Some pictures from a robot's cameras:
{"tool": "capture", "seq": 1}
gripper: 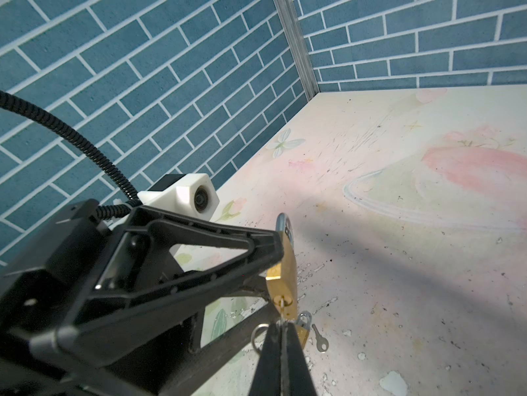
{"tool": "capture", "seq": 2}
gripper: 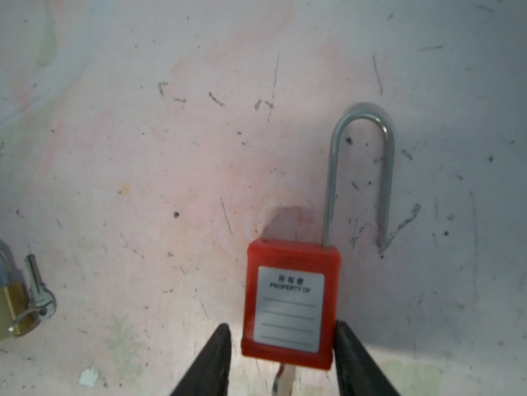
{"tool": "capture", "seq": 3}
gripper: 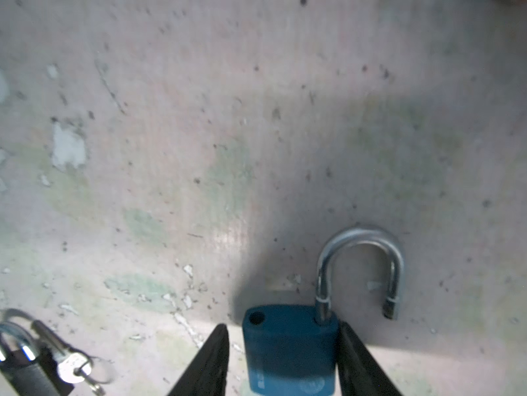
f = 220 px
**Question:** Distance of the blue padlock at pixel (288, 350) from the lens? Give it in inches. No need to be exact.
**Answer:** ~3 inches

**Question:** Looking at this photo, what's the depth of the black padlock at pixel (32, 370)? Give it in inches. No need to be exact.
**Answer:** ~5 inches

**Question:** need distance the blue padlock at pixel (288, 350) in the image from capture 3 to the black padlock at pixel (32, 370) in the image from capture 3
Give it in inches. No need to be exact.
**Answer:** ~6 inches

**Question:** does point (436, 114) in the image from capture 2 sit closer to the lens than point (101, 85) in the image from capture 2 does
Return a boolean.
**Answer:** True

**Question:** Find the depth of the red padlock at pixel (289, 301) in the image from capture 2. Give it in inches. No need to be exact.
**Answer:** ~3 inches

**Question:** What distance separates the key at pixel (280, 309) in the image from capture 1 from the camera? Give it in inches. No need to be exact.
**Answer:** ~4 inches

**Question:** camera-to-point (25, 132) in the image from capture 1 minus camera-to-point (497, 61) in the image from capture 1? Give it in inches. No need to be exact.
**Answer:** ~2 inches

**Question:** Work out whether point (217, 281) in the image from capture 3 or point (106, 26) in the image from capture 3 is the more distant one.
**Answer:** Point (217, 281) in the image from capture 3

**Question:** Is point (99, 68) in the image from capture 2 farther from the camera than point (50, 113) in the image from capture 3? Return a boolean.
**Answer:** True

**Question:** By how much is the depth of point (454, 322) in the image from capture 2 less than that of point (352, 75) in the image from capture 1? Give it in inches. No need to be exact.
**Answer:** 20 inches

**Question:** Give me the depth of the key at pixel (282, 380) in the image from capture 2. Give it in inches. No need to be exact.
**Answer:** ~4 inches

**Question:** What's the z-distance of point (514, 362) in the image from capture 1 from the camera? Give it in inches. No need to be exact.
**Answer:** ~6 inches

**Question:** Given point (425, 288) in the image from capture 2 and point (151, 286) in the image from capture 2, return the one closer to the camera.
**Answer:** Point (425, 288) in the image from capture 2

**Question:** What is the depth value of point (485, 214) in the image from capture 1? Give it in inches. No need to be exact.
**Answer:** ~9 inches

